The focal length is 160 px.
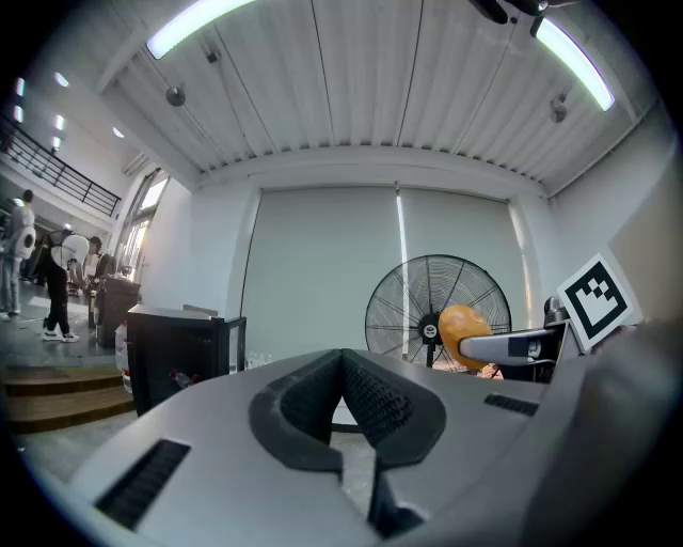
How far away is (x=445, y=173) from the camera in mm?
1746

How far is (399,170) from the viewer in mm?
1826

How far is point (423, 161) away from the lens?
1710mm

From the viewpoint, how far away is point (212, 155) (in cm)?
168.2

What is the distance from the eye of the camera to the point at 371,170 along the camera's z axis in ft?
6.140

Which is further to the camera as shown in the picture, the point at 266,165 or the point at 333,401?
the point at 266,165

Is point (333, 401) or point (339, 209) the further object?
point (339, 209)

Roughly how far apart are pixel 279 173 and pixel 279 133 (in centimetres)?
52.9

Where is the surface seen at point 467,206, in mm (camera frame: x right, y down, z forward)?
(1770, -908, 1856)

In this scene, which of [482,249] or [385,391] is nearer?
[385,391]

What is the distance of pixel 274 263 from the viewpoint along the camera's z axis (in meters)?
1.846

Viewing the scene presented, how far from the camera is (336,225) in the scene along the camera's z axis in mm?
1906

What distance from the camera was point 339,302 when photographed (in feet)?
5.607

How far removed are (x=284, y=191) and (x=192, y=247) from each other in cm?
150.4

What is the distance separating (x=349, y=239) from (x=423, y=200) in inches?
45.02

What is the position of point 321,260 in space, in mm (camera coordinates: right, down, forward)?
(-233, -125, 1822)

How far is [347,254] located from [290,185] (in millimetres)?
1308
